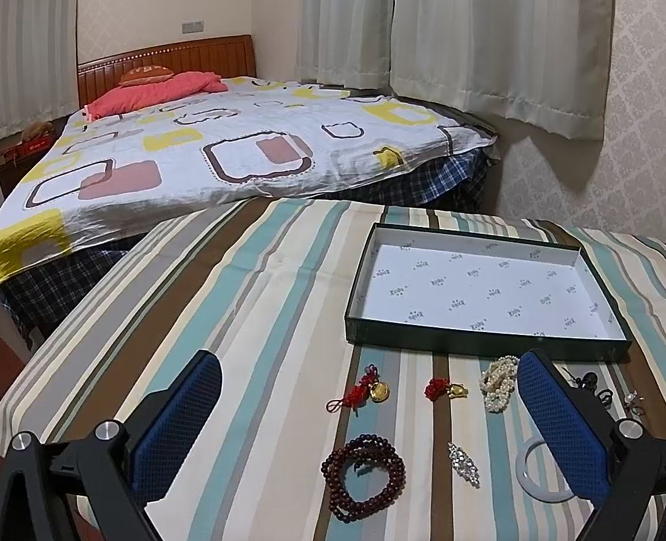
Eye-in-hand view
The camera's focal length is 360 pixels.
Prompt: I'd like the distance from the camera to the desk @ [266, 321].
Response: Somewhere near 403 millimetres.

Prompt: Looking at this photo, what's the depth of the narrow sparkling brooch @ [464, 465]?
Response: 246 millimetres, roughly.

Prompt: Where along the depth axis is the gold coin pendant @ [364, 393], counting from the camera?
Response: About 311 millimetres.

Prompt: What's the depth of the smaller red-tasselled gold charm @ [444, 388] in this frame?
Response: Somewhere near 311 millimetres.

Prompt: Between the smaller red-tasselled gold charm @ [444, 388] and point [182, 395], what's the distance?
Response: Estimated: 276 millimetres.

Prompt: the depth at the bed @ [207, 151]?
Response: 809 millimetres, roughly.

